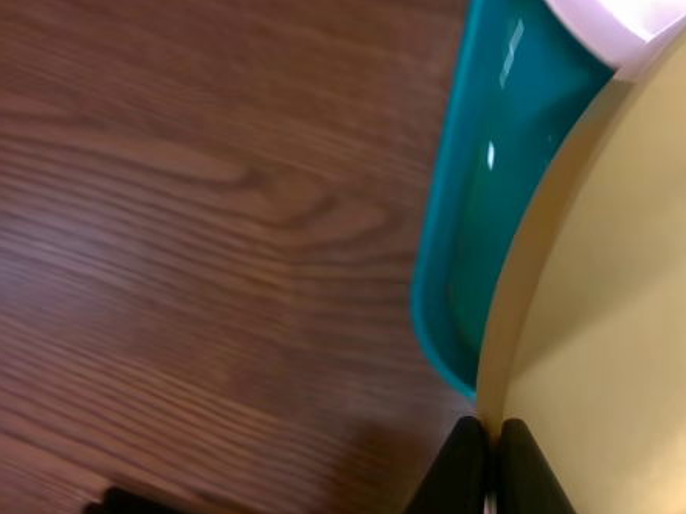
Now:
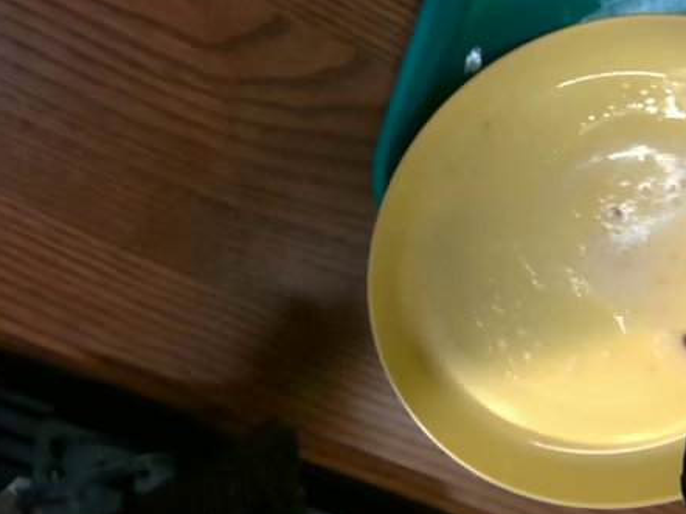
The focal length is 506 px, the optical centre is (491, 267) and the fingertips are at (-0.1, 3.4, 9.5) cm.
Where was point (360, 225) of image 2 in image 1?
[409, 356]
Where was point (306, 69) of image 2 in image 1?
[352, 232]
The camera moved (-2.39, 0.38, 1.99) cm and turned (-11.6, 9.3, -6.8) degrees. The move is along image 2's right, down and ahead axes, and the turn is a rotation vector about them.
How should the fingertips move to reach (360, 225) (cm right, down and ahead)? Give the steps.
In image 1: (409, 356)
Lens distortion: small
Without the rotation = (409, 356) rotated by (11.6, -9.3, 6.8) degrees = (319, 239)
Disparity in x = 319 - 360 = -41 px
Pixels from centre = 319 - 491 = -172 px
Depth = (focal length * move right - pixels from centre * move ahead) / disparity = (506 * (-2.39) - (-172) * 1.99) / (-41) = (-1209.34 - (-342.28)) / (-41) = -867.06 / (-41) = 21.1 cm
Right of the camera = (x - centre x) * depth / focal length = (360 - 491) * 21.1 / 506 = -5.5 cm
Down from the camera = (y - centre y) * depth / focal length = (225 - 267) * 21.1 / 506 = -1.8 cm
Offset = (right, down, depth) - fingertips = (-5.5, -1.8, 21.1) - (-0.1, 3.4, 9.5) = (-5.4, -5.2, 11.6) cm
Would closing now pinch that exact spot? no
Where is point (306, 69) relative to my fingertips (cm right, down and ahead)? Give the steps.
In image 1: (352, 232)
Lens distortion: small
Without the rotation = (352, 232) rotated by (11.6, -9.3, 6.8) degrees = (263, 97)
Disparity in x = 263 - 306 = -43 px
Pixels from centre = 263 - 491 = -228 px
Depth = (focal length * move right - pixels from centre * move ahead) / disparity = (506 * (-2.39) - (-228) * 1.99) / (-43) = (-1209.34 - (-453.72)) / (-43) = -755.62 / (-43) = 17.6 cm
Right of the camera = (x - centre x) * depth / focal length = (306 - 491) * 17.6 / 506 = -6.4 cm
Down from the camera = (y - centre y) * depth / focal length = (69 - 267) * 17.6 / 506 = -6.9 cm
Offset = (right, down, depth) - fingertips = (-6.4, -6.9, 17.6) - (-0.1, 3.4, 9.5) = (-6.3, -10.3, 8.1) cm
Would closing now pinch that exact spot? no
